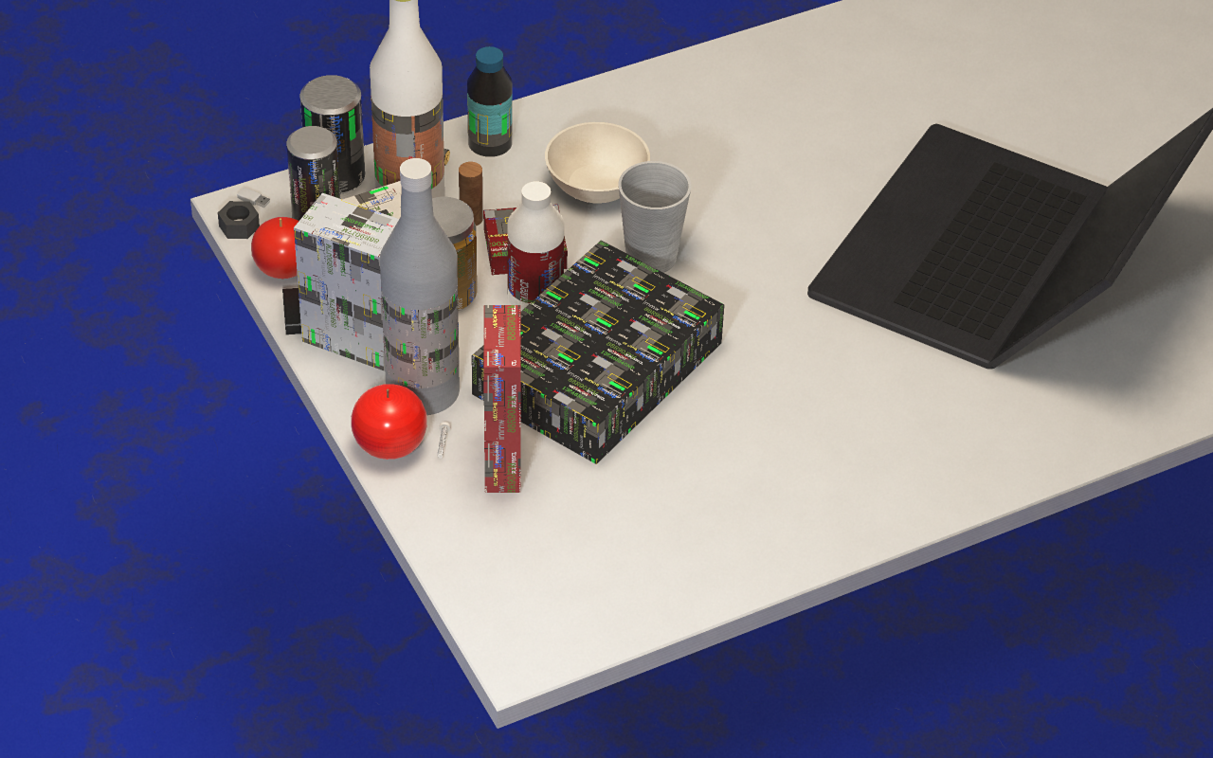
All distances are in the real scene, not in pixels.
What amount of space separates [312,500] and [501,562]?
1.086 metres

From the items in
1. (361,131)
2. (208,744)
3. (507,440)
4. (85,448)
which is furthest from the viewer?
(85,448)

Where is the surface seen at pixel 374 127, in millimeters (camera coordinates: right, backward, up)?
(-248, -2993, 269)

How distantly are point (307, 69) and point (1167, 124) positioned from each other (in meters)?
1.645

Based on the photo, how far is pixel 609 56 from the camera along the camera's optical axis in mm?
4444

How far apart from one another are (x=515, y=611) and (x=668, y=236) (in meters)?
0.497

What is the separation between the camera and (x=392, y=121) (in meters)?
2.962

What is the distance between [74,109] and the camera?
4322 millimetres

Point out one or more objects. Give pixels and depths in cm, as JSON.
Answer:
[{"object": "bowl", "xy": [593, 159], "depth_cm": 312.8}, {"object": "bottle", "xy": [490, 104], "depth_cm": 308.5}]

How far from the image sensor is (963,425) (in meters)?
2.864

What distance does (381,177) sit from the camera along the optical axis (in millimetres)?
3033

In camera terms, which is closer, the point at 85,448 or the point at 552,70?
the point at 85,448

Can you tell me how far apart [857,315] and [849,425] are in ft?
0.522

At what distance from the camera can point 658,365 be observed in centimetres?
283.3

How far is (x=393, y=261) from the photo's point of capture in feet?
8.936

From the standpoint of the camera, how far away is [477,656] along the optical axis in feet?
8.655

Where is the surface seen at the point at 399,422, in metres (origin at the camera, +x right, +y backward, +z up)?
(-0.205, -2.765, -0.043)
